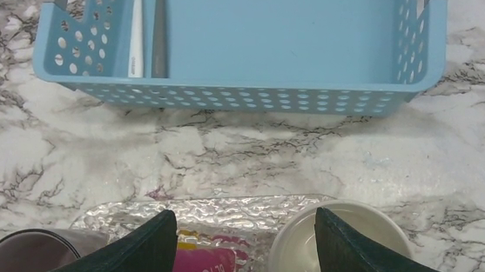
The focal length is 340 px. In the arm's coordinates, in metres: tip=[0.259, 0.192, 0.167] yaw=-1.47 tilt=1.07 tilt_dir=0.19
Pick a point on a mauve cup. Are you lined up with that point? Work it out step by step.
Mauve cup: at (28, 253)
Spot straight below the gripper: (281, 229)
Error right in the picture ≈ -0.185 m
Error up in the picture ≈ -0.018 m
Picture right, in the arm's axes = (cos(yaw), sin(yaw)) = (cos(-1.47), sin(-1.47)) = (0.101, -0.995)
Picture up, in the arm's axes = (-sin(yaw), cos(yaw)) = (0.995, 0.101)
Move = error right · picture right + error up · picture up = -0.185 · (0.101, -0.995) + (-0.018) · (0.995, 0.101) = (-0.037, 0.182) m
Target = tip + move = (0.259, 0.192) + (-0.037, 0.182) = (0.222, 0.374) m
Distance to move = √((-0.037)² + 0.182²) = 0.186 m
Lined up (within 0.02 m)? 0.186 ≥ 0.02, so no
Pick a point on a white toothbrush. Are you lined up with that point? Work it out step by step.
White toothbrush: at (137, 36)
Spot straight below the gripper: (281, 229)
Error right in the picture ≈ -0.136 m
Error up in the picture ≈ 0.190 m
Picture right, in the arm's axes = (cos(yaw), sin(yaw)) = (cos(-1.47), sin(-1.47)) = (0.101, -0.995)
Picture up, in the arm's axes = (-sin(yaw), cos(yaw)) = (0.995, 0.101)
Move = error right · picture right + error up · picture up = -0.136 · (0.101, -0.995) + 0.190 · (0.995, 0.101) = (0.175, 0.155) m
Target = tip + move = (0.259, 0.192) + (0.175, 0.155) = (0.434, 0.347) m
Distance to move = √(0.175² + 0.155²) = 0.234 m
Lined up (within 0.02 m)? 0.234 ≥ 0.02, so no
